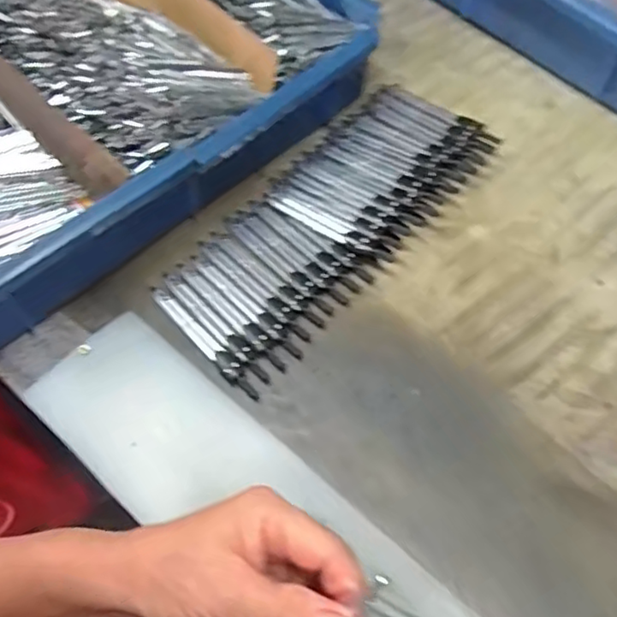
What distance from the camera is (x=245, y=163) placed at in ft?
1.579

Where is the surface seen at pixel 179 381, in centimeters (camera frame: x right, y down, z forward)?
(-8.6, 4.9, 40.7)

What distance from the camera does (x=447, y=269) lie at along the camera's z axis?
0.474m

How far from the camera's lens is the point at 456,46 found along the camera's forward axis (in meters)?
0.590

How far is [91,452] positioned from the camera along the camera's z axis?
0.382 meters

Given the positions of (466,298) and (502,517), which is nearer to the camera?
(502,517)

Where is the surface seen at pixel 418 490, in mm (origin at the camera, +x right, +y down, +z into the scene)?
(66, 113, 386)

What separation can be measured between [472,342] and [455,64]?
0.278 metres

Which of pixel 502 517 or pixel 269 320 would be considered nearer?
pixel 502 517

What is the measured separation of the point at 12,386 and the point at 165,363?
0.339 ft

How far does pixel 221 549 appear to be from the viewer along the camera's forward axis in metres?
0.253

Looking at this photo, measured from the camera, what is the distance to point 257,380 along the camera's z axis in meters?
0.416

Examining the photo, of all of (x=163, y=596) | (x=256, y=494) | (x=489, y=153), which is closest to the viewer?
(x=163, y=596)

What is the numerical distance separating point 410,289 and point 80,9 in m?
0.319

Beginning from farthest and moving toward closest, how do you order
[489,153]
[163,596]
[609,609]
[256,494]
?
[489,153]
[609,609]
[256,494]
[163,596]

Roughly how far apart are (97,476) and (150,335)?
0.100 metres

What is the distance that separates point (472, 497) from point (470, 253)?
0.185 m

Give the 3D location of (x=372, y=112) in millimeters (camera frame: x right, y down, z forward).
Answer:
(53, -164, 543)

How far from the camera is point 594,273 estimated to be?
473 millimetres

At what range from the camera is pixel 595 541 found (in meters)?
0.374

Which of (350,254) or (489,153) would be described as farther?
(489,153)

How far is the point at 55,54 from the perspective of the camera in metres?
0.485

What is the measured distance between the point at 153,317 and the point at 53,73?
21.4 cm
